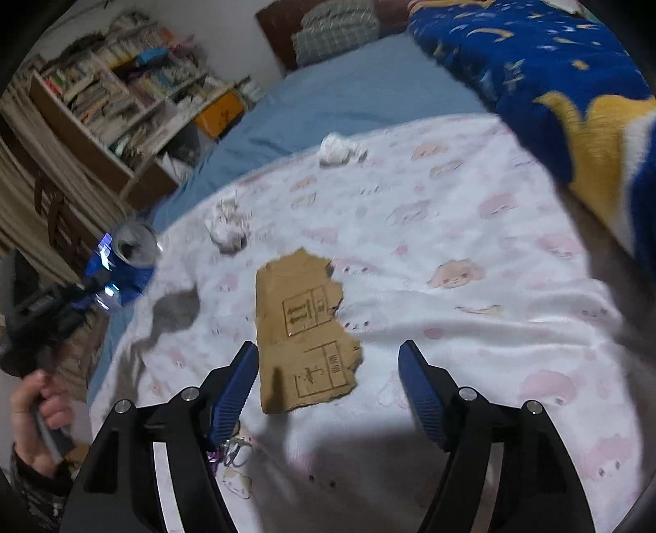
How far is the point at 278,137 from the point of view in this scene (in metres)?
0.413

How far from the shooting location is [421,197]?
178mm

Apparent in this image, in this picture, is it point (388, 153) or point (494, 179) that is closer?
point (494, 179)

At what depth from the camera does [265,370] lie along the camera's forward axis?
148mm

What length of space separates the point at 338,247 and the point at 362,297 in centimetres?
5.4

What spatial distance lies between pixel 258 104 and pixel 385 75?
0.641 metres

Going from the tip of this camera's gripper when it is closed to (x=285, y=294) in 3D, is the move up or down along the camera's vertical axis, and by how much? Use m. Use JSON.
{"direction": "up", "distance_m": 0.027}

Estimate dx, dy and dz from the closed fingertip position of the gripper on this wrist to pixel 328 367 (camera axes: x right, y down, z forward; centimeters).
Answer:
(-0.1, 1.0, 0.2)

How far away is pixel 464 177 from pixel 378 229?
0.085m

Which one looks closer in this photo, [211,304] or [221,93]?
[211,304]

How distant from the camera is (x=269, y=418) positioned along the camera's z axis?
13.2cm

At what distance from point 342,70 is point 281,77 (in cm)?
114.6

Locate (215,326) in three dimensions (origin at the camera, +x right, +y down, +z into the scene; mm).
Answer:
(-102, 41, 211)

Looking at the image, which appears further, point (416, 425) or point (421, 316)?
point (421, 316)

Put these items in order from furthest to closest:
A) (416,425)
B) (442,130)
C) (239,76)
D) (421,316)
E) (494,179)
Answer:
(239,76) > (442,130) > (494,179) > (421,316) > (416,425)

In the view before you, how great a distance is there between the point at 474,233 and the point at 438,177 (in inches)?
2.66

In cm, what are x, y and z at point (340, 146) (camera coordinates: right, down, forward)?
(1.4, -14.5, 24.5)

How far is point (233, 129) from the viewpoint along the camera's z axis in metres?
0.766

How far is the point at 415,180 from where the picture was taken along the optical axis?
7.52 inches

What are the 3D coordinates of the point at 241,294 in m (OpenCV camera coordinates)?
(-0.076, 0.011, 0.214)

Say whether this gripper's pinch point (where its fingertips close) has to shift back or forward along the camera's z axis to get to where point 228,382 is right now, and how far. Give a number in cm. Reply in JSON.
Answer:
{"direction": "back", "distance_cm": 4.8}

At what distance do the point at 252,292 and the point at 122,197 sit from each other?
4.691ft

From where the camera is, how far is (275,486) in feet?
0.346

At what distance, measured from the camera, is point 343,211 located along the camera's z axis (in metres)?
0.210

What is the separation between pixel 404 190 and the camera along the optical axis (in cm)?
19.1

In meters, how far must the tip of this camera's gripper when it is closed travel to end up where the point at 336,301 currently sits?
0.034

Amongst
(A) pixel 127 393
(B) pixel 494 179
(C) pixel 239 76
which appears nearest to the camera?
(B) pixel 494 179
